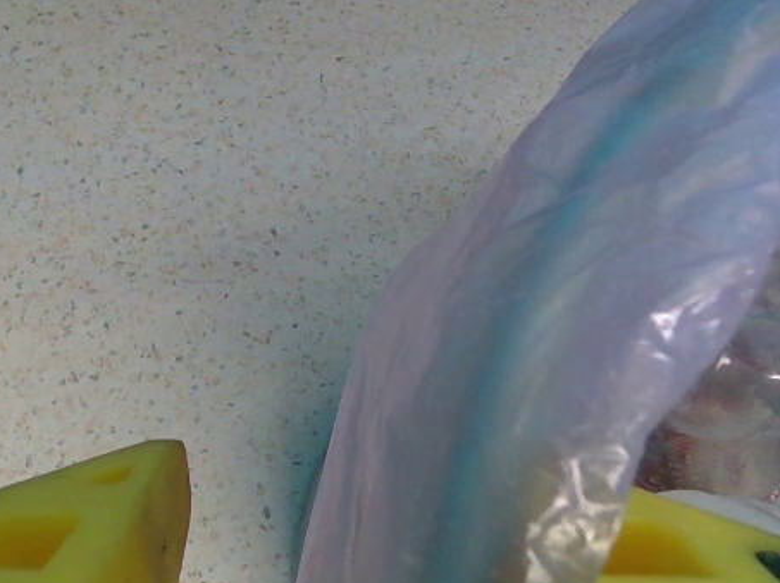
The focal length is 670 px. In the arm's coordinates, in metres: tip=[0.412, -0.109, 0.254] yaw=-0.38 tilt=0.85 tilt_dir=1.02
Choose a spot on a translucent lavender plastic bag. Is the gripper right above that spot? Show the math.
Translucent lavender plastic bag: at (572, 337)
Going straight down, the gripper lands at: (231, 484)
Gap right in the picture ≈ 0.014 m
Gap up in the picture ≈ 0.011 m
Picture right, in the arm's axes = (cos(yaw), sin(yaw)) = (cos(-0.38), sin(-0.38)) = (0.929, -0.371)
Picture up, in the arm's axes = (-sin(yaw), cos(yaw)) = (0.371, 0.929)
Move = gap right × picture right + gap up × picture up = 0.014 × (0.929, -0.371) + 0.011 × (0.371, 0.929) = (0.017, 0.005) m
New position = tip + move = (0.412, -0.109) + (0.017, 0.005) = (0.429, -0.104) m
Distance to move = √(0.017² + 0.005²) = 0.018 m
Lined up (within 0.02 m)? 0.018 < 0.02, so yes
